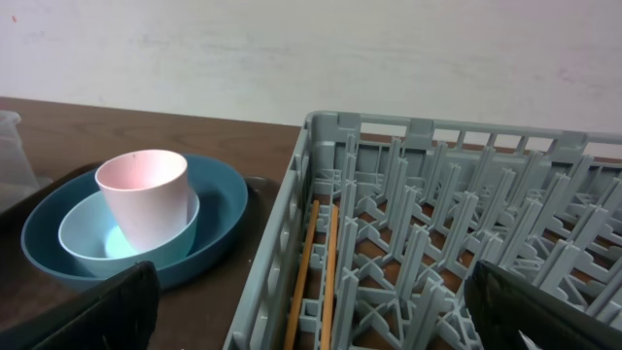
What is the forward (approach-axis) distance from the jaw tips to the pink cup? A rough figure will do.
Answer:
Close to 0.21m.
Please report the left/right offset of the light-blue bowl seen at x=91, y=238 from the gripper. A rough figure will do.
Answer:
Something like 0.21m to the left.
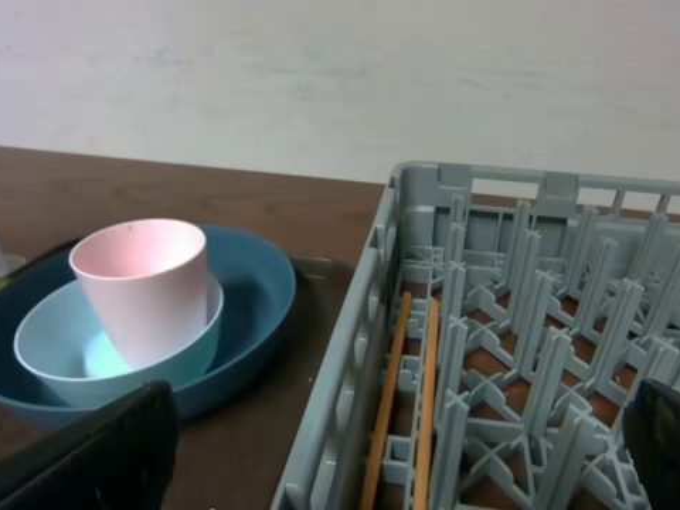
What is the forward (approach-axis) distance from the jaw tips to the pink cup? A rough figure will do.
Answer:
Close to 0.21m.
Please report the left/right offset of the pink cup from the gripper. A rough figure will do.
Answer:
Something like 0.17m to the left.
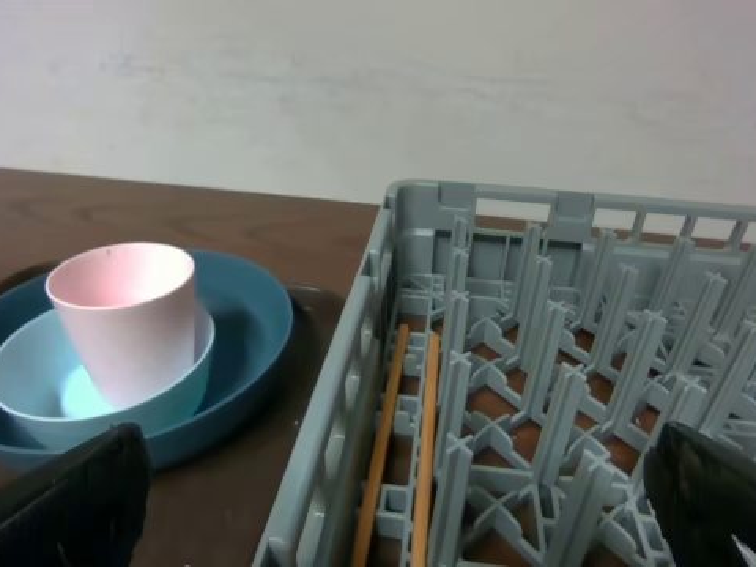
What is the forward (approach-axis) distance from the jaw tips to the pink cup? A rough figure will do.
Answer:
Close to 0.21m.
Please report the left/right offset of the light-blue bowl seen at x=40, y=386 from the gripper. A rough figure will do.
Answer:
Something like 0.21m to the left.
